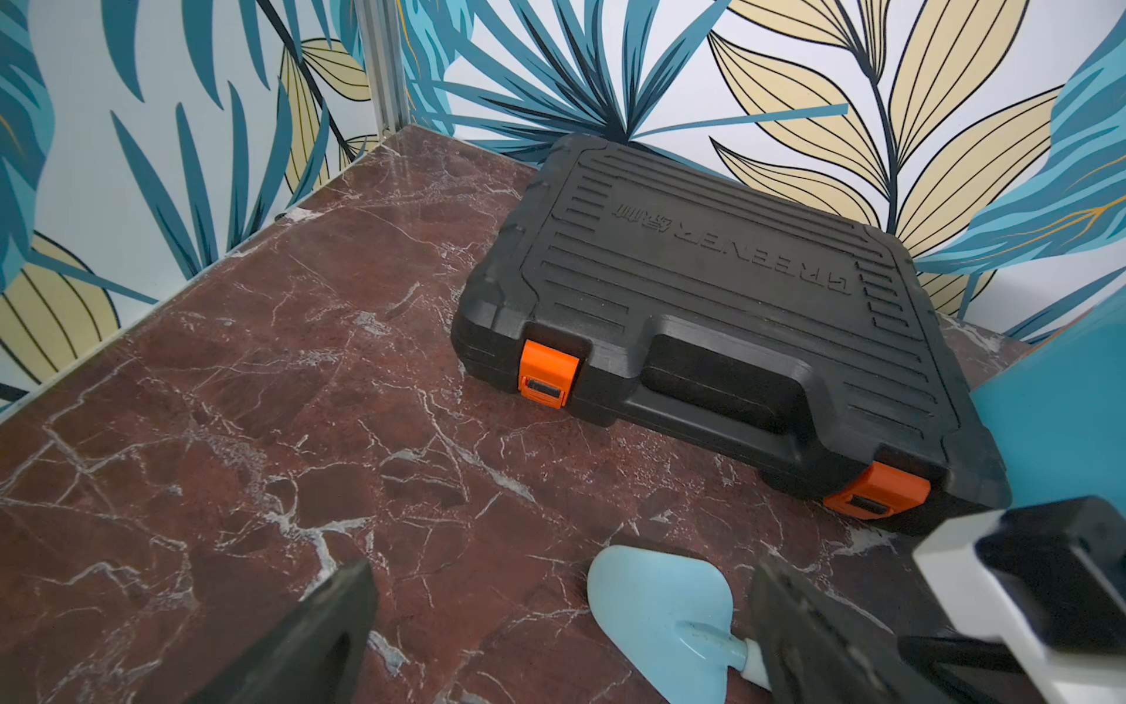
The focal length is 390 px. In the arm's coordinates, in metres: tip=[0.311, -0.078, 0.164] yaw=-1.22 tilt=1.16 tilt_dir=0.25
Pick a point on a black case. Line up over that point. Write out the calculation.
Black case: at (745, 318)
Going straight down, the gripper lands at: (498, 640)
Gap right in the image ≈ 0.150 m
Gap up in the image ≈ 0.173 m
Image right, in the arm's axes = (cos(yaw), sin(yaw)) = (cos(-1.22), sin(-1.22)) = (0.344, -0.939)
Image up, in the arm's axes = (-sin(yaw), cos(yaw)) = (0.939, 0.344)
Move = gap right × image right + gap up × image up = 0.150 × (0.344, -0.939) + 0.173 × (0.939, 0.344) = (0.214, -0.081) m
Target = tip + move = (0.311, -0.078) + (0.214, -0.081) = (0.525, -0.159) m
Length of the move = √(0.214² + (-0.081)²) = 0.229 m
Lined up before moving (within 0.02 m)? 0.229 ≥ 0.02, so no
